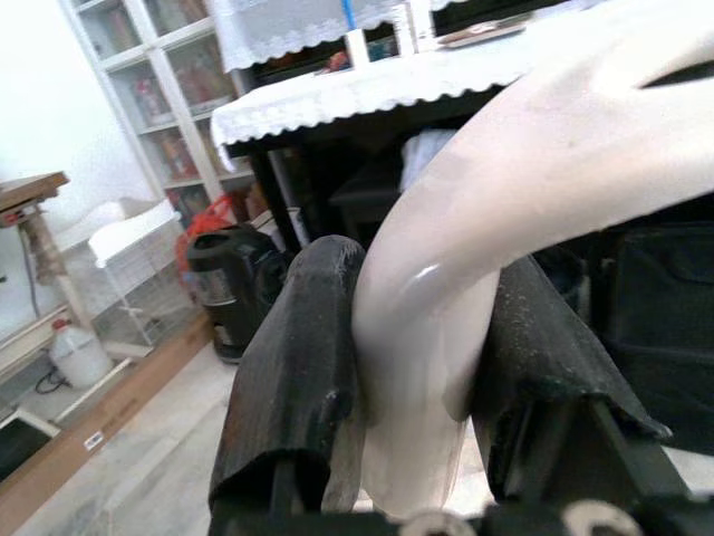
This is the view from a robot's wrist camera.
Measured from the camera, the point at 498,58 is 39.8 in away.
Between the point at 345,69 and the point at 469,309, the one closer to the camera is the point at 469,309.
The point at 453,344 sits 2.4 in from the camera.
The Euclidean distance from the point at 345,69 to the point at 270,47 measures 13.1 in.
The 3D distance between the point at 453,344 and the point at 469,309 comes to 0.2 in.
